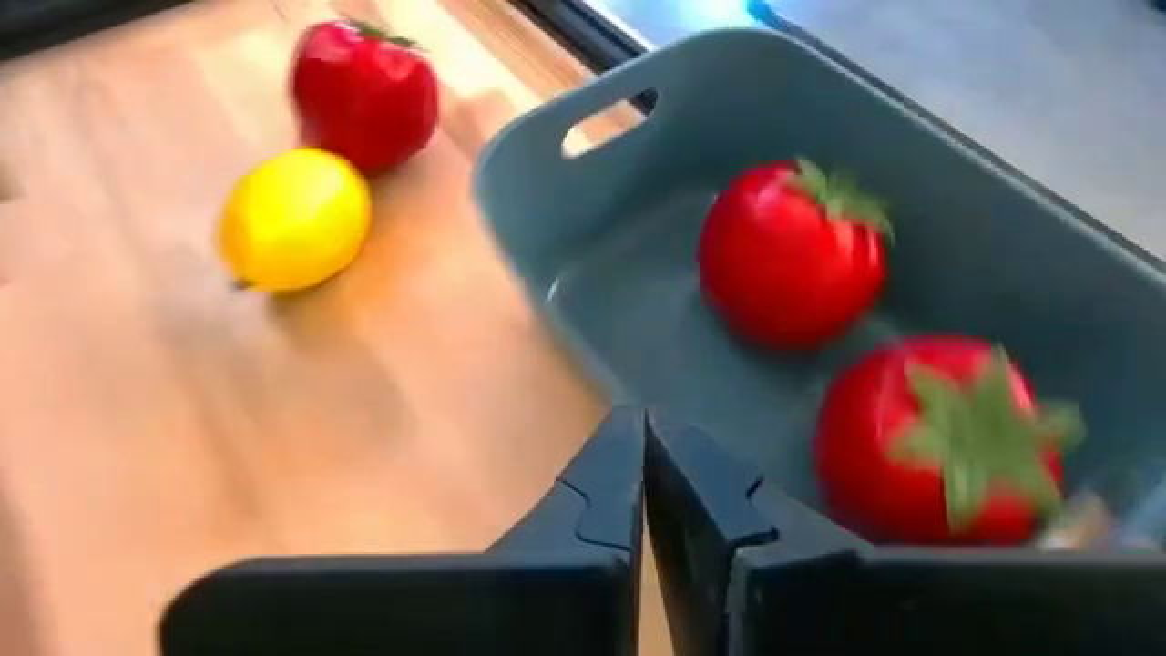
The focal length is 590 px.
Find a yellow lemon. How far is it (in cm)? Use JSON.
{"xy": [297, 215], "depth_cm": 23.4}
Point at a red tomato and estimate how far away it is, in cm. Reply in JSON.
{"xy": [361, 75], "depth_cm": 25.2}
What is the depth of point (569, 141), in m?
0.313
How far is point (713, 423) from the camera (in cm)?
23.0
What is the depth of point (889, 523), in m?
0.175
